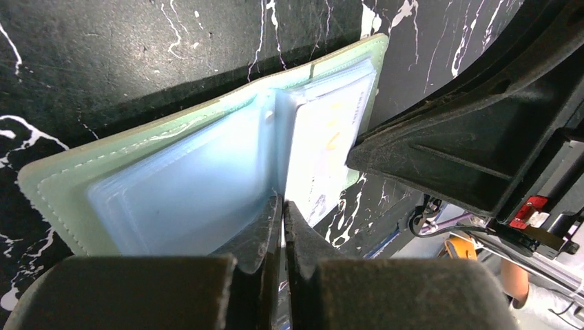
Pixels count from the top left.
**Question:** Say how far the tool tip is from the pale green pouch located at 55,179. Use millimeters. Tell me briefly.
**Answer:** Estimated at 92 mm.

